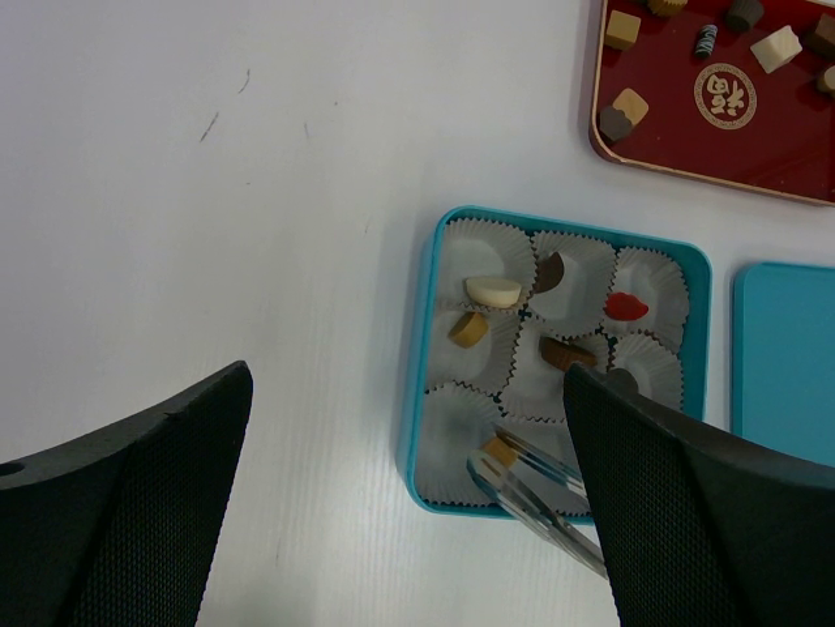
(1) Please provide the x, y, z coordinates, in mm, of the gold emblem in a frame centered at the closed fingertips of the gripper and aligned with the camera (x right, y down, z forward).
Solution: (246, -198, 254)
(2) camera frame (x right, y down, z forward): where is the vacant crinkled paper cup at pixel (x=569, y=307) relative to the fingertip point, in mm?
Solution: (111, -25, 217)
